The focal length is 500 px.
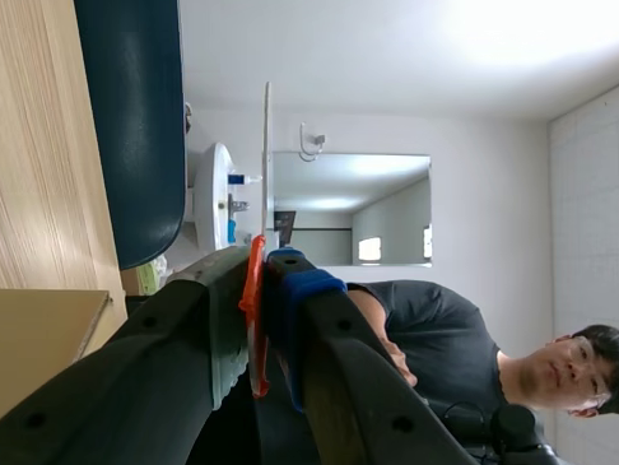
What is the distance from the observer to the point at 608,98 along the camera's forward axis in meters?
2.40

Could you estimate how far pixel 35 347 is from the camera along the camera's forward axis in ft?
0.54

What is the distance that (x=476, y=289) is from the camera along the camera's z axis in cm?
278.9

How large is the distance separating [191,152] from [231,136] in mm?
232

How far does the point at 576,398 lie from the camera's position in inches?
39.15

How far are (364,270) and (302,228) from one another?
60.3cm

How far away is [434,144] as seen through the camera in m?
2.83

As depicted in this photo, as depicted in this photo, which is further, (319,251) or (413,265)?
(319,251)

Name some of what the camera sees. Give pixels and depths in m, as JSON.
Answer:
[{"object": "person", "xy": [494, 357], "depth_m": 1.111}]

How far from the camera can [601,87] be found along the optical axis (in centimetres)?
237.7

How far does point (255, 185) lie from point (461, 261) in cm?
122.2

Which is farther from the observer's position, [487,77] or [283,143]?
[283,143]

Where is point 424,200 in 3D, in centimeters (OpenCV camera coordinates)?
(65.9, -18.1, 286.4)

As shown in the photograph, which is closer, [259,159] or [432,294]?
[432,294]

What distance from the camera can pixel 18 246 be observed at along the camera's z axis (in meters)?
0.34

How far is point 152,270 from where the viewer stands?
84.01 inches

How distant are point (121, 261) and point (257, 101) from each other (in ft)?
7.12

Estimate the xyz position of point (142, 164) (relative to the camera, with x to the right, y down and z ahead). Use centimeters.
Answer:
(-19.0, -7.7, 56.9)
